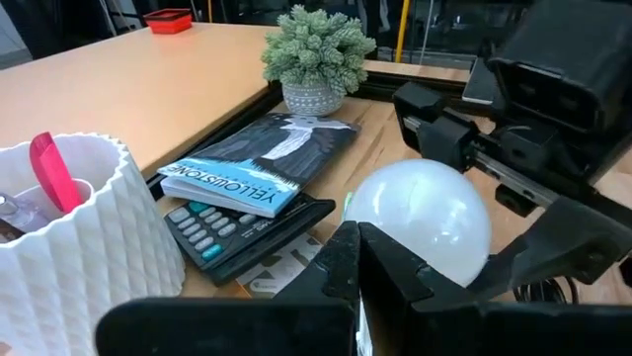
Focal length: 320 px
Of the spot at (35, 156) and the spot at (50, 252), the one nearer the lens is the spot at (50, 252).
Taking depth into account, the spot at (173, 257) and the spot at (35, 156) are 111 millimeters apart.
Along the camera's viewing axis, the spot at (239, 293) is 256 millimeters out.
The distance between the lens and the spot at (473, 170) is 362 millimeters.
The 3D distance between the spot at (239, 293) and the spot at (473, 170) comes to 281 millimeters.
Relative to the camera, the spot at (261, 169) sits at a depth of 340 millimeters.
